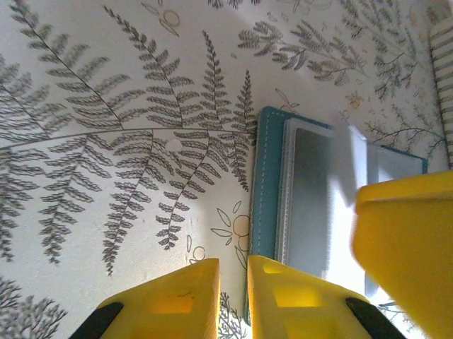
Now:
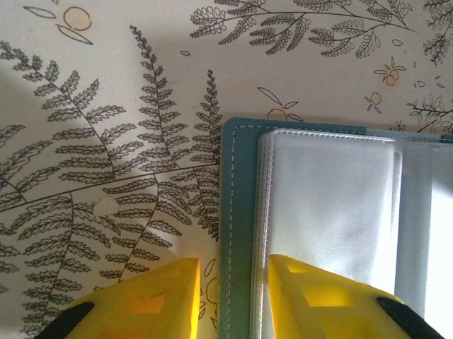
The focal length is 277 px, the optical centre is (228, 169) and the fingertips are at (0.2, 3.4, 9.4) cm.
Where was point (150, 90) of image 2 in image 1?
[210, 73]
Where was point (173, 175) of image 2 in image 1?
[219, 134]
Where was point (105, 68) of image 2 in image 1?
[184, 53]
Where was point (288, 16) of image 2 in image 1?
[295, 49]
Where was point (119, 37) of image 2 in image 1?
[195, 36]
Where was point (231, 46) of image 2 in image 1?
[261, 59]
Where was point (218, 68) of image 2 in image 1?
[252, 70]
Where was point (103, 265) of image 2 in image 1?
[167, 187]
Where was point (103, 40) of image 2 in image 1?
[185, 35]
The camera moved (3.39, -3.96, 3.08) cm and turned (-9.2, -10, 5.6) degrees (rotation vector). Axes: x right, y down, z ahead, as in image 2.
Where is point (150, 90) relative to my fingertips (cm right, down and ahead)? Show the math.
In image 1: (210, 73)
Lens distortion: small
With the camera's turn undone = (210, 73) rotated by (9.2, 10, -5.6) degrees = (247, 20)
Shift in x = 247 - 150 = 97 px
Pixels from centre = 247 - 228 = 19 px
Depth = (focal length · move right - pixels from centre · move ahead) / shift = (277 · 3.39 - 19 · 3.08) / 97 = (939.03 - 58.52) / 97 = 880.51 / 97 = 9.1 cm
Right of the camera = (x - centre x) · depth / focal length = (150 - 228) · 9.1 / 277 = -2.6 cm
Down from the camera = (y - centre y) · depth / focal length = (90 - 169) · 9.1 / 277 = -2.6 cm
Offset = (right, down, depth) - fingertips = (-2.6, -2.6, 9.1) - (0.2, 3.4, 9.4) = (-2.8, -6.0, -0.3) cm
Would closing now pinch that exact spot? no
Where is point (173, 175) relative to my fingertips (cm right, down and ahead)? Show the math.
In image 1: (219, 134)
Lens distortion: small
With the camera's turn undone = (219, 134) rotated by (9.2, 10, -5.6) degrees = (262, 86)
Shift in x = 262 - 173 = 89 px
Pixels from centre = 262 - 228 = 34 px
Depth = (focal length · move right - pixels from centre · move ahead) / shift = (277 · 3.39 - 34 · 3.08) / 89 = (939.03 - 104.72) / 89 = 834.31 / 89 = 9.4 cm
Right of the camera = (x - centre x) · depth / focal length = (173 - 228) · 9.4 / 277 = -1.9 cm
Down from the camera = (y - centre y) · depth / focal length = (175 - 169) · 9.4 / 277 = 0.2 cm
Offset = (right, down, depth) - fingertips = (-1.9, 0.2, 9.4) - (0.2, 3.4, 9.4) = (-2.1, -3.2, 0.0) cm
Would closing now pinch that exact spot? no
